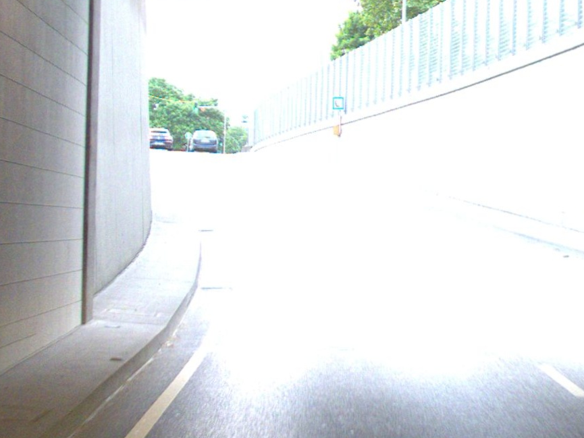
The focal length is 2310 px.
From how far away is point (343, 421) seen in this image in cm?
1546

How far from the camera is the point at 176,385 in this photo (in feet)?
60.9

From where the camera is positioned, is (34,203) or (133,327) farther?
(133,327)

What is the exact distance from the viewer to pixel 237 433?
1488 centimetres

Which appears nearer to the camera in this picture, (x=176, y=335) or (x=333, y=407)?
(x=333, y=407)

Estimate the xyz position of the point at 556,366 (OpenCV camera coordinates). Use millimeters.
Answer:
(2300, 1279, 20010)

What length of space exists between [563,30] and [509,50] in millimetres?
8094

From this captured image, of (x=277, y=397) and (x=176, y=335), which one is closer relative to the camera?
(x=277, y=397)

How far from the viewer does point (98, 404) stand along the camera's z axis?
605 inches

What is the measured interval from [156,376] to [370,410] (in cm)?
336

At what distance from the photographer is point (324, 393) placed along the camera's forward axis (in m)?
17.9

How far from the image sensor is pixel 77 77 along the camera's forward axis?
20.3 meters

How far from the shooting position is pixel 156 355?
19.8 m

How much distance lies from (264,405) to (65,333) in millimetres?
3448

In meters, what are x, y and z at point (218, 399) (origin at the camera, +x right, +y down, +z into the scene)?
(-0.55, 1.34, 17.38)

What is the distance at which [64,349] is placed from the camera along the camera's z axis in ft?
64.5

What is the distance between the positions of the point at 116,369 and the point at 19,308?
1.37 metres

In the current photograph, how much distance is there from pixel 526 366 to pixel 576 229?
1261 inches

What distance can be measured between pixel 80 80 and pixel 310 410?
5.62 metres

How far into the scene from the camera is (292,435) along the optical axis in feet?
48.7

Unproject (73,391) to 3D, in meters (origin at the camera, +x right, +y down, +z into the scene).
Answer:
(-1.51, 1.18, 16.12)
